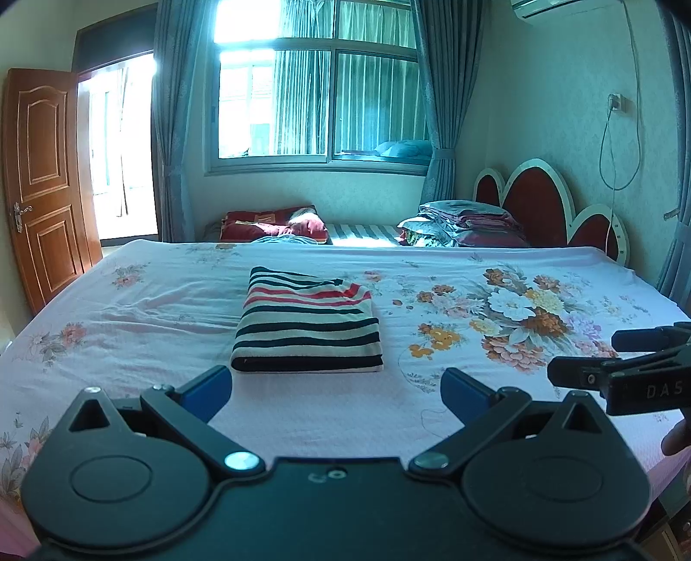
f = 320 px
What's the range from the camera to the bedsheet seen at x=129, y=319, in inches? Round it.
21
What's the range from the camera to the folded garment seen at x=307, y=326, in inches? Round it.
20
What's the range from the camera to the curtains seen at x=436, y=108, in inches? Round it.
78
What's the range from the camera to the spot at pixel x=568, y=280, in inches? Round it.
32
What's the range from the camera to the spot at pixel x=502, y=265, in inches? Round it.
35
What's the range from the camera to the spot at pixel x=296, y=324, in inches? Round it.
20
